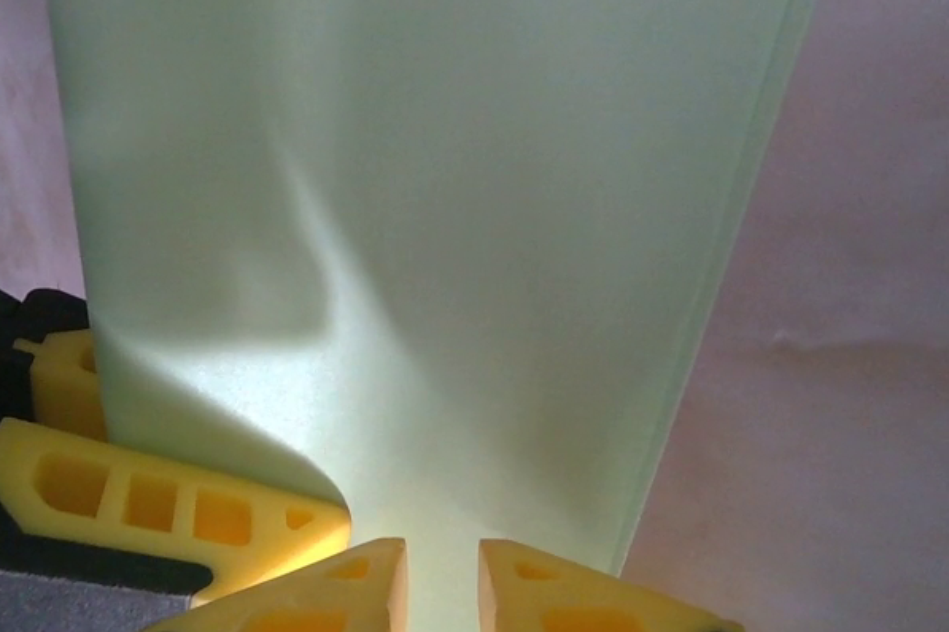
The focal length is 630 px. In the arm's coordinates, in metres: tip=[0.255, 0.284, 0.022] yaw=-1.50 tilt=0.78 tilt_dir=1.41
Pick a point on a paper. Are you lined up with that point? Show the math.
Paper: pixel (457, 216)
Where the gripper would land if lowered vertically: (490, 539)
Error right in the picture ~ -0.003 m
Error up in the picture ~ 0.051 m
Picture right, in the arm's axes = (cos(yaw), sin(yaw)) = (cos(-1.50), sin(-1.50)) = (0.071, -0.997)
Picture up, in the arm's axes = (-sin(yaw), cos(yaw)) = (0.997, 0.071)
Move = error right * picture right + error up * picture up = -0.003 * (0.071, -0.997) + 0.051 * (0.997, 0.071) = (0.051, 0.007) m
New position = tip + move = (0.255, 0.284) + (0.051, 0.007) = (0.306, 0.291) m
Length of the move = sqrt(0.051**2 + 0.007**2) = 0.051 m
Lined up (within 0.02 m)? 0.051 >= 0.02, so no
